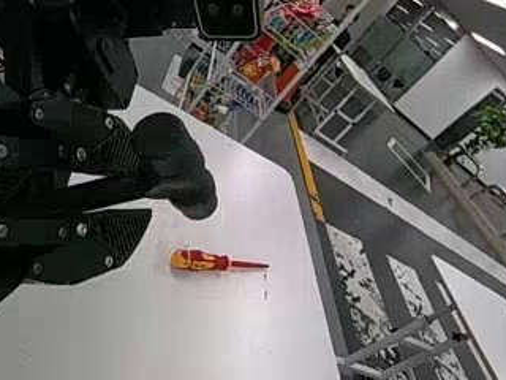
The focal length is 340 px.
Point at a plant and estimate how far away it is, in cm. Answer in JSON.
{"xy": [494, 136], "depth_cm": 677.7}
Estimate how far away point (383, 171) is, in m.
4.620
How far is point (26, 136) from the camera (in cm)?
12.6
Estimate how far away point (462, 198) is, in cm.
650.8
